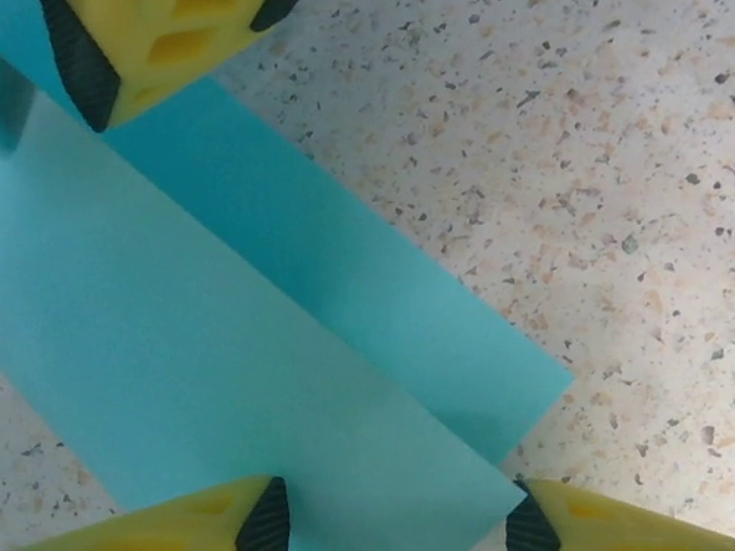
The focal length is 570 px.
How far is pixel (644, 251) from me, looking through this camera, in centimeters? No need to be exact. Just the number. 11
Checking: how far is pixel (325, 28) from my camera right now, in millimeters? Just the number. 140
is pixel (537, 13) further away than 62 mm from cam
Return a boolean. true
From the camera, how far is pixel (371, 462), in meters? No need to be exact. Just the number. 0.09
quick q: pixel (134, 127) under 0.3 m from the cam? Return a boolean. true
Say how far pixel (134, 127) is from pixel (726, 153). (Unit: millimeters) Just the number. 140
